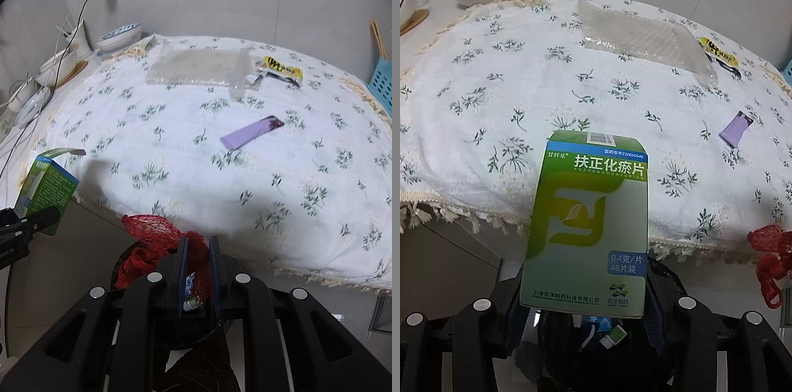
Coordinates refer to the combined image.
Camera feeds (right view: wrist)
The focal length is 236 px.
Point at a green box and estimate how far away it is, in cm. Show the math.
Position in the image: (586, 221)
Opposite edges: (531, 216), (648, 231)
Size in pixels = √((648 − 531)² + (231 − 216)²) = 118 px
Actual size ≈ 4.6 cm
Distance = focal length × actual size ÷ size in pixels = 236 × 4.6 ÷ 118 = 9.2 cm
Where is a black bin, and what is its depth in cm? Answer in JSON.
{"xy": [604, 365], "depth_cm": 42.1}
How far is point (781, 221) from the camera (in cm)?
21.5
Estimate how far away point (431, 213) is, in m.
0.233
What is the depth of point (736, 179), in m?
0.228
